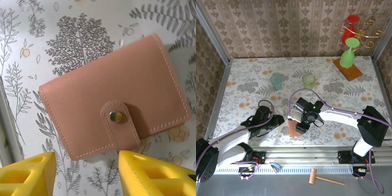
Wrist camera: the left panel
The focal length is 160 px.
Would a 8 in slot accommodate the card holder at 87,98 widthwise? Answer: Yes
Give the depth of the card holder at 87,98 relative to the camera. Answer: 5.1 in
